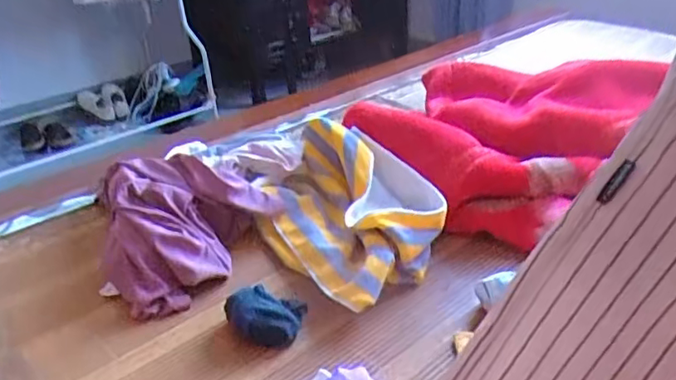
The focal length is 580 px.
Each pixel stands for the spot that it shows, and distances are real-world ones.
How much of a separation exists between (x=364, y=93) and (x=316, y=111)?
0.382 feet

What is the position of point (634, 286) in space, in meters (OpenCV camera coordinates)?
(0.145, 0.048, 0.287)

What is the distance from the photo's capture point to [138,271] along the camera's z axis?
2.371ft

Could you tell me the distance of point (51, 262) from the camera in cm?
82.8

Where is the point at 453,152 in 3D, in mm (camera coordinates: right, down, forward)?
(165, -54, 833)

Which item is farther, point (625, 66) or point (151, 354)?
point (625, 66)

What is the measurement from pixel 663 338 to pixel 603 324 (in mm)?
29

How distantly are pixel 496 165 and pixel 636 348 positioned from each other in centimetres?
56.4

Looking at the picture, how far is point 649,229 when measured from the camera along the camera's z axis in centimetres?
28.5

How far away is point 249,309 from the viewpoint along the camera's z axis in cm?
66.5

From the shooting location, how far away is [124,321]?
71.9 centimetres

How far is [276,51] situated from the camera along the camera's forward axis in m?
2.599

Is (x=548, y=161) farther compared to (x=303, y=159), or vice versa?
(x=303, y=159)

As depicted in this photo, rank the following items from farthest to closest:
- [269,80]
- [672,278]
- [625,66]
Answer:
[269,80]
[625,66]
[672,278]

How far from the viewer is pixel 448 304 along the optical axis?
2.408 ft

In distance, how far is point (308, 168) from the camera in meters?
0.962

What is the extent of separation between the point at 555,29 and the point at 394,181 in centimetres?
121.6

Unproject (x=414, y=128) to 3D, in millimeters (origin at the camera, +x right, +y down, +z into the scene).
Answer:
(114, -92, 866)

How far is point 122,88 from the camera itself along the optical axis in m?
2.690

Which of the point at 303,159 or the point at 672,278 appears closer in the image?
the point at 672,278

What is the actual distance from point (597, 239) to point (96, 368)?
0.562 m

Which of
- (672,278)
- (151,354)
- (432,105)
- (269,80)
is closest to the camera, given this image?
(672,278)

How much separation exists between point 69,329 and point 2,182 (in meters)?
1.488
